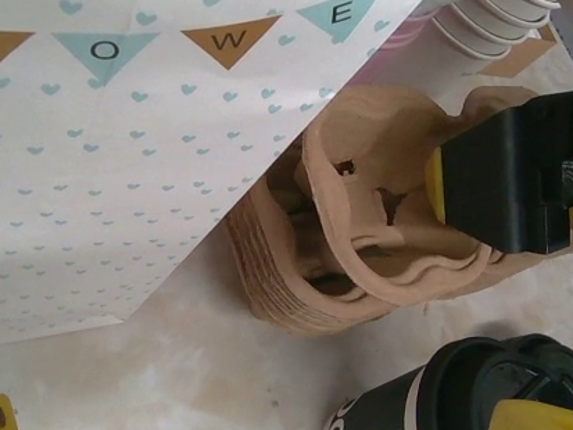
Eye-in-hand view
**Tell me the distance from the viewpoint to the spot at (126, 86). Reply in plain English.**
The z-distance from the camera to the spot at (126, 86) is 10.7 cm.

**Can you tell if the spot at (179, 2) is more than 4 cm away from the camera?**
yep

**Estimate depth: the spot at (279, 236). Reply in plain English.**
In this image, the depth of the spot at (279, 236) is roughly 26.4 cm.

**Which one is deeper in the image, the spot at (183, 72) or the spot at (382, 375)? Reply in plain English.**
Ranking the spot at (382, 375) and the spot at (183, 72) by depth, the farther comes out as the spot at (382, 375).

**depth of the spot at (530, 122)
Reply in plain English.**
The spot at (530, 122) appears at a camera distance of 22.6 cm.

**How far into the scene is the spot at (10, 110), counting from the camera? Reply in plain English.**
Measured from the camera, the spot at (10, 110) is 10.3 cm away.

